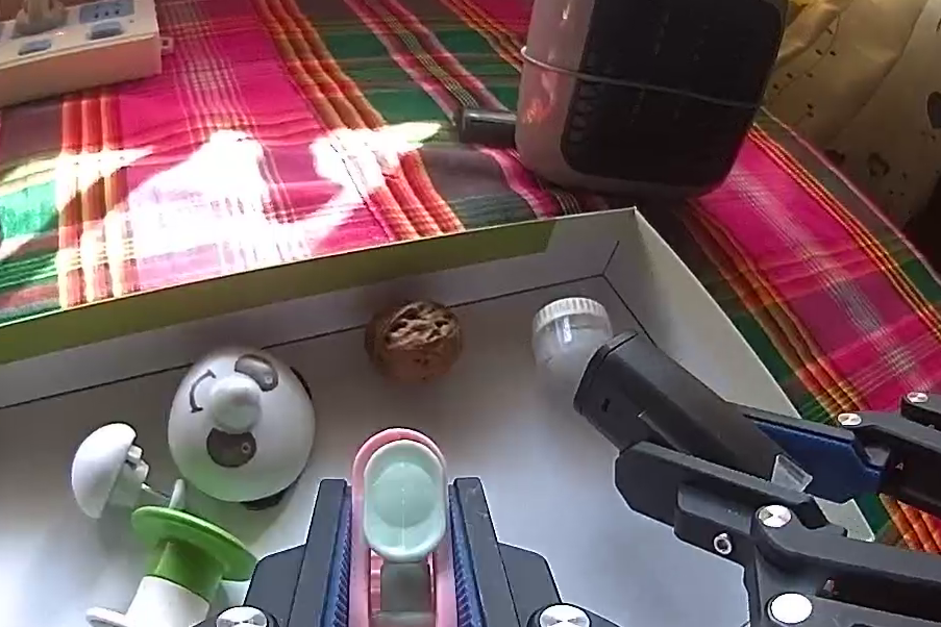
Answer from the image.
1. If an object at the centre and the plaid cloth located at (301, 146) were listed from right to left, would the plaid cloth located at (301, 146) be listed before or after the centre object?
After.
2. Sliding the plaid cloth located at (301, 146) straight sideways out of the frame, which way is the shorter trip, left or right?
Left.
